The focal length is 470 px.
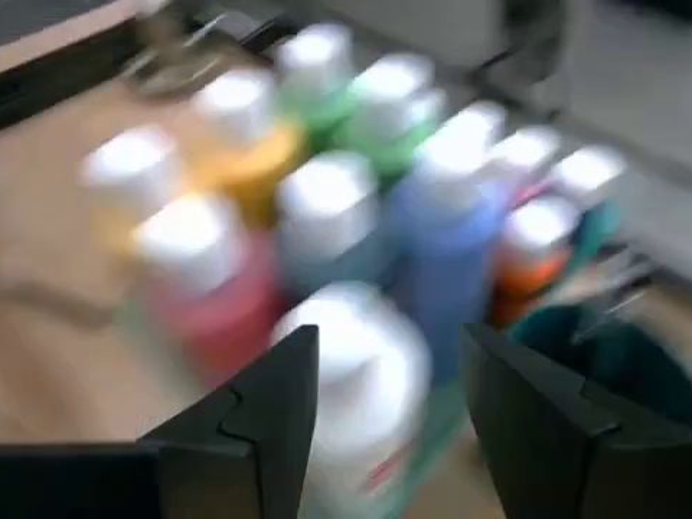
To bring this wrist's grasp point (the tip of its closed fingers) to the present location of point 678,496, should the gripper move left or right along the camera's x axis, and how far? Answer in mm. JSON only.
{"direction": "right", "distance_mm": 20}

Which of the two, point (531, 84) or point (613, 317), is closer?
point (613, 317)

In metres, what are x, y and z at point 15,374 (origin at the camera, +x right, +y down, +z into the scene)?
(-0.223, 0.077, 0.315)

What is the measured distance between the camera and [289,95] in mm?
244

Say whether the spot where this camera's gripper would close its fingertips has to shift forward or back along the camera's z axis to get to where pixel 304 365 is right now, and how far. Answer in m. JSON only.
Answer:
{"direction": "back", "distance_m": 0.023}

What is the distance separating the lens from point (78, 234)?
1.279 feet

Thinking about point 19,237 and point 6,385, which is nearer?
point 6,385

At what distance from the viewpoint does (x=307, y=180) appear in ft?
0.548

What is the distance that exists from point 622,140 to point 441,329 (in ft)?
5.762

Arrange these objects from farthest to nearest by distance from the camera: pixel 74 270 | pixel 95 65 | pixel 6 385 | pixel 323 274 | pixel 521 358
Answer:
pixel 95 65 → pixel 74 270 → pixel 6 385 → pixel 323 274 → pixel 521 358

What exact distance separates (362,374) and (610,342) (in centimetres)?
13.0

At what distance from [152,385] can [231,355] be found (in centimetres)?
15.5

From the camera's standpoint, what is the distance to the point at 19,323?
339mm

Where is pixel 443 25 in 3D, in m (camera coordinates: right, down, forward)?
(0.458, -1.102, 2.183)

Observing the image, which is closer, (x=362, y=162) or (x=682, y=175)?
(x=362, y=162)

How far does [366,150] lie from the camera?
21.9cm

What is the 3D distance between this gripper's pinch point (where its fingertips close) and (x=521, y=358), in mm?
32

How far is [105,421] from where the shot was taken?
0.955 feet

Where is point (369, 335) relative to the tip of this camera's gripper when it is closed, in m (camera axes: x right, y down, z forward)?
(-0.005, 0.003, 0.025)

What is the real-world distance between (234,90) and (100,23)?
0.507m

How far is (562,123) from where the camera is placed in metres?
1.718

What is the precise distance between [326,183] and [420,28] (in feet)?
7.541

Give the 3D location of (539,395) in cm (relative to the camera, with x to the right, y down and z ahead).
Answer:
(2.9, 2.0, 6.9)

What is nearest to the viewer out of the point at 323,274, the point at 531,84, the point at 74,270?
the point at 323,274

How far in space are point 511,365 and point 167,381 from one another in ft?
0.902

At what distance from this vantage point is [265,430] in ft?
0.208

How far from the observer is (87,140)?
0.465 m
